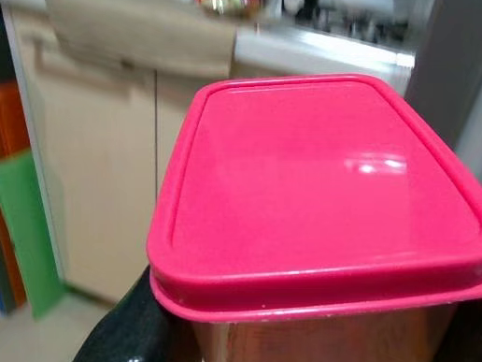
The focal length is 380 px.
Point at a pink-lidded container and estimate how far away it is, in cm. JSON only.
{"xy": [322, 231], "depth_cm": 6.6}
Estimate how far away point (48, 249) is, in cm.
95.2
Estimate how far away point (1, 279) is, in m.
0.942
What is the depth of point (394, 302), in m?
0.060
